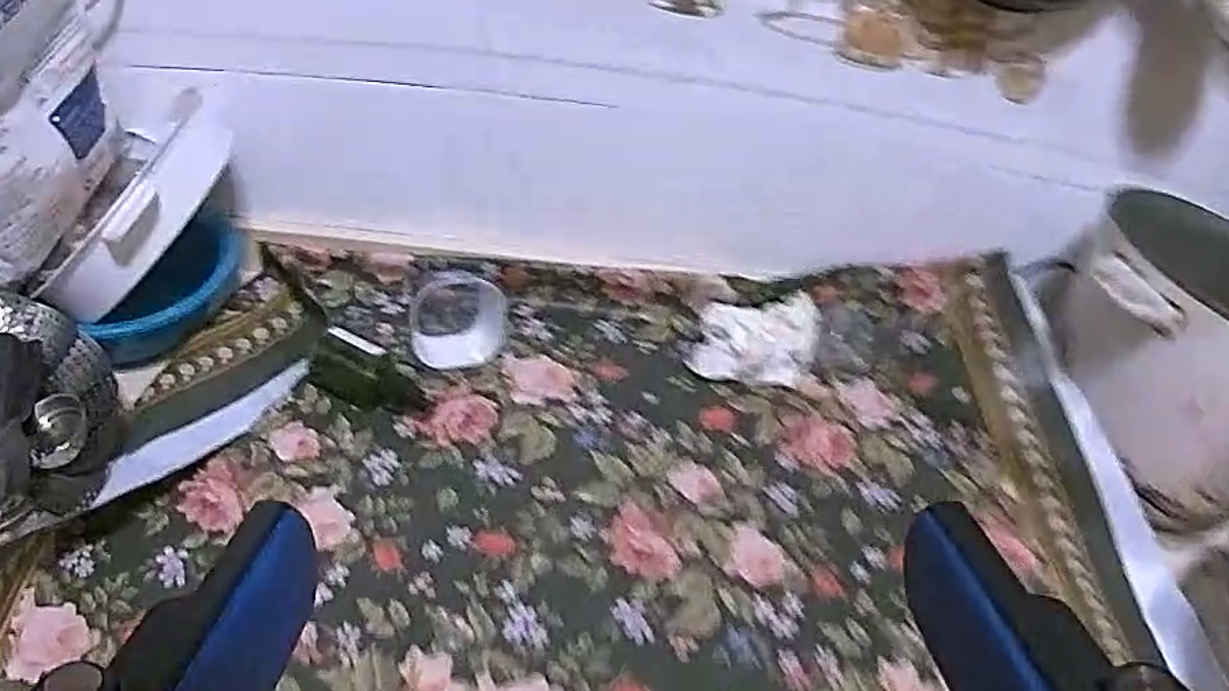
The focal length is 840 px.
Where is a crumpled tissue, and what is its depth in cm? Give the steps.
Pixel: (755, 339)
Edge pixels: (701, 332), (822, 341)
Span in the image = √((822 − 701)² + (341 − 332)²) = 121 px
Physical span ≈ 9.5 cm
Depth = focal length × physical span ÷ span in the image = 840 × 9.5 ÷ 121 = 66.0 cm
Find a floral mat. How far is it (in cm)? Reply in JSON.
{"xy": [608, 638], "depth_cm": 41.4}
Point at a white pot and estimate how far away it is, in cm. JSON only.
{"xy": [1210, 350], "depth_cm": 45.2}
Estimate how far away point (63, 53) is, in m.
0.44
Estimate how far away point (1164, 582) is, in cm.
46.3
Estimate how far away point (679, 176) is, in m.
0.63
